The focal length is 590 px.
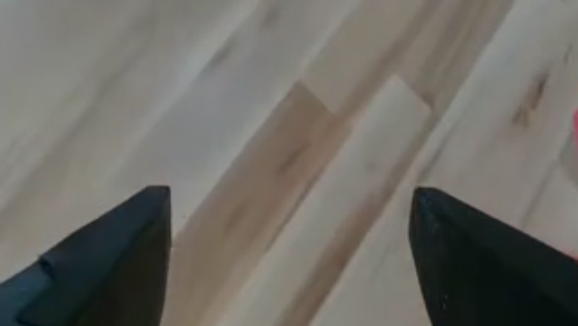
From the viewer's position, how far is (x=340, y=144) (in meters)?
0.338

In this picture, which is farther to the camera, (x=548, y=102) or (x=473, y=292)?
(x=548, y=102)

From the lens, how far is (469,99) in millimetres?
384

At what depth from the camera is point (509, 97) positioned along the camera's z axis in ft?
1.312

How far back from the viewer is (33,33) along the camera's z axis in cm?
26.4

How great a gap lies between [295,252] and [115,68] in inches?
5.31

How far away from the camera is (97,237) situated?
0.266ft

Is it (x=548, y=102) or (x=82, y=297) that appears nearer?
(x=82, y=297)

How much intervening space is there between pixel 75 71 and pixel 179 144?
0.202 ft

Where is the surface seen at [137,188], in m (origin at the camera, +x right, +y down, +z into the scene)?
(-0.074, 0.012, 0.284)

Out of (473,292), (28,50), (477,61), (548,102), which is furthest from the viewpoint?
(548,102)

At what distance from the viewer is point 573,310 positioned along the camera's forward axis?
68mm

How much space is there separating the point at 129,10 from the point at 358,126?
0.144m

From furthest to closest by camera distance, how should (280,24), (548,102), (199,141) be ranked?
(548,102), (280,24), (199,141)

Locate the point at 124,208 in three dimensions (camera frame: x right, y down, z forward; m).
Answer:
(-0.026, 0.007, 0.093)

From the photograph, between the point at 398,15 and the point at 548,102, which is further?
the point at 548,102

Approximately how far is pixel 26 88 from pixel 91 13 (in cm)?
4.8

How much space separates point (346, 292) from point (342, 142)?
0.083 meters

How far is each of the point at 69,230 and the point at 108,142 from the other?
44 mm

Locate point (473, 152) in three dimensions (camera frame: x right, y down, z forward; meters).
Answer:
(0.116, -0.008, 0.383)

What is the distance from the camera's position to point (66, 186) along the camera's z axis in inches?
10.59

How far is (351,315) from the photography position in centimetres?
33.6

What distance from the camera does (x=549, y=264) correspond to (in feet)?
0.259
